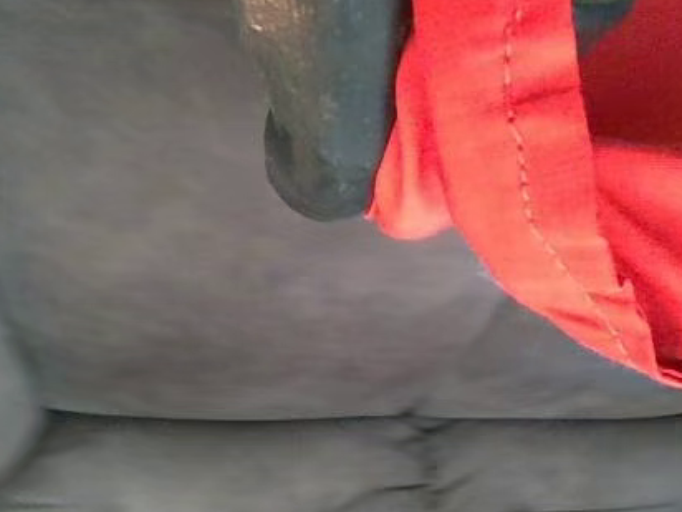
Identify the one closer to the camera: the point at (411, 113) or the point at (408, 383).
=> the point at (411, 113)
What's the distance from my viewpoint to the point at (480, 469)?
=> 0.891 m
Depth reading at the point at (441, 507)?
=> 0.883 m
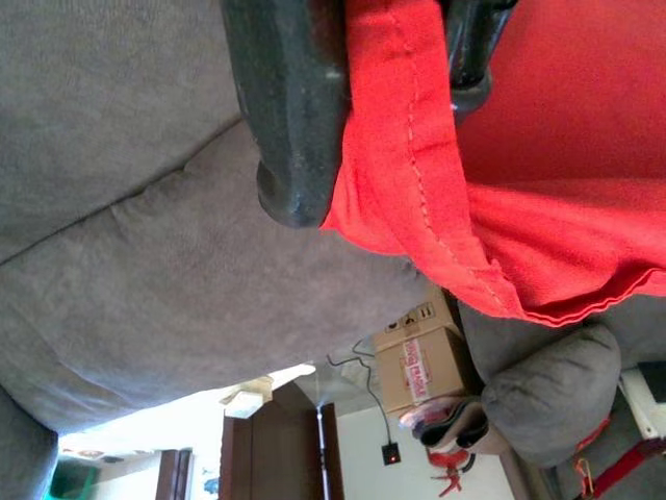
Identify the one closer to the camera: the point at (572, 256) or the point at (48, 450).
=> the point at (572, 256)
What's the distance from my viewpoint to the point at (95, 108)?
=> 0.360 m
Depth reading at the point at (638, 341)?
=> 0.894 m
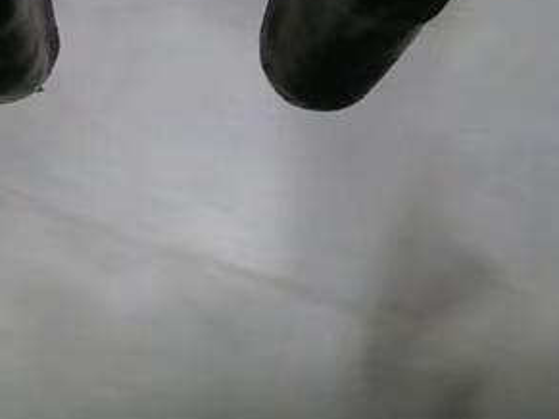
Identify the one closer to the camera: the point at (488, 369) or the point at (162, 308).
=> the point at (162, 308)
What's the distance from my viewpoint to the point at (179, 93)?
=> 0.626 m
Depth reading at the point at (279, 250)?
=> 0.702 m
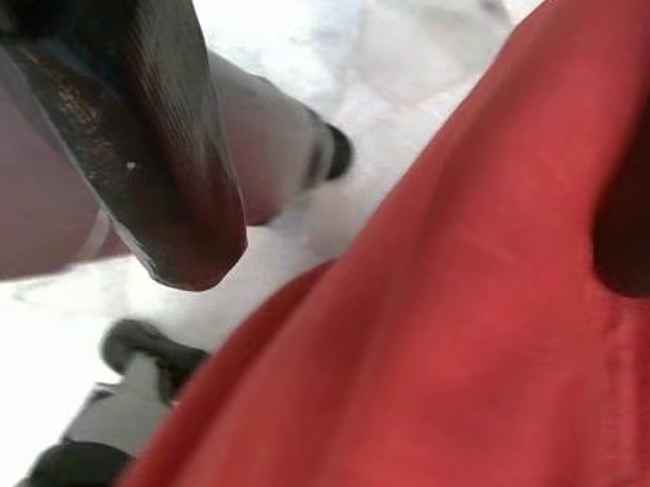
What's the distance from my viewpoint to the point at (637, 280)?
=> 0.079 m
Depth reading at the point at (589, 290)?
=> 0.083 m
